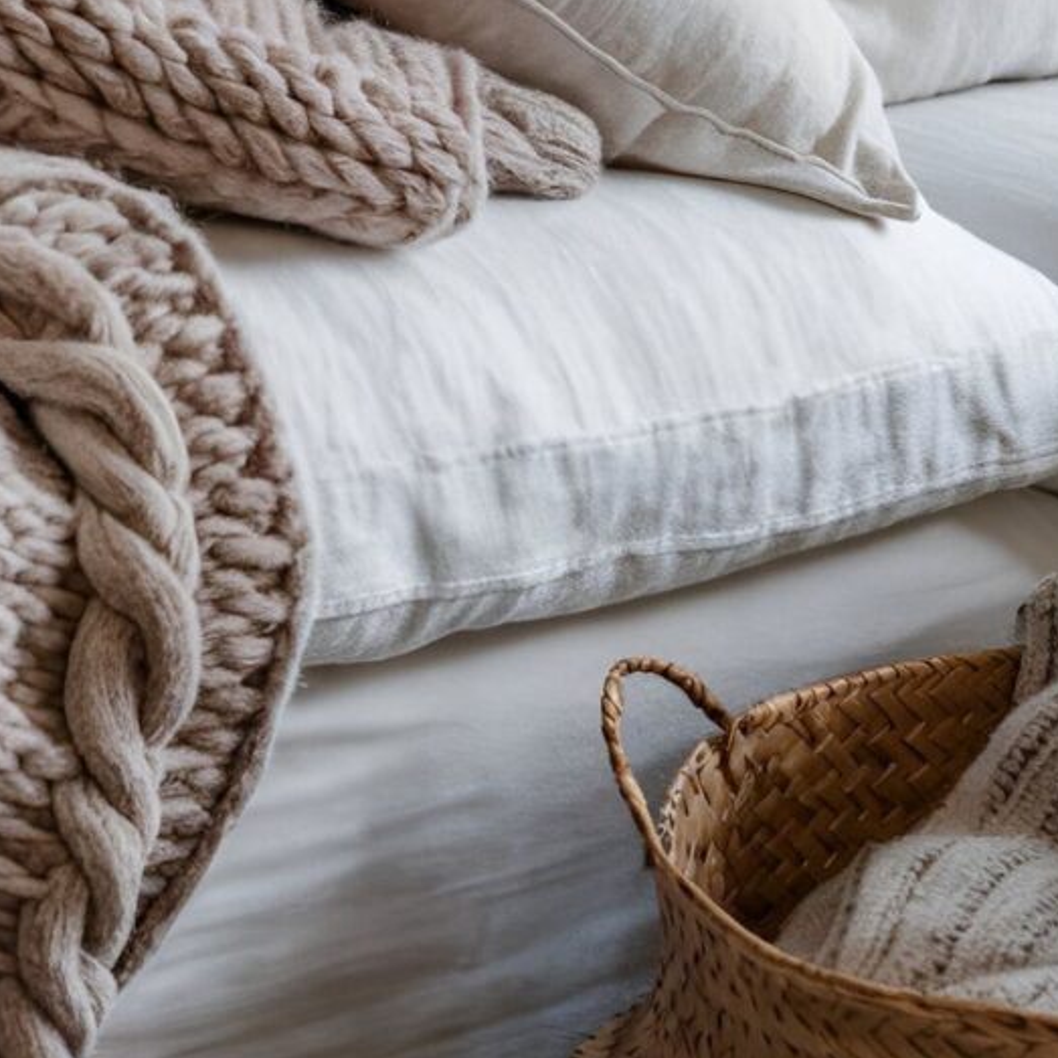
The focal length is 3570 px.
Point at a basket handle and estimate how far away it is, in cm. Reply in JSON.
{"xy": [618, 745], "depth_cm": 183.9}
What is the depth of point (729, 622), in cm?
203.3
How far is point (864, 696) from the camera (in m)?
1.994
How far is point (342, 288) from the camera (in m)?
1.869
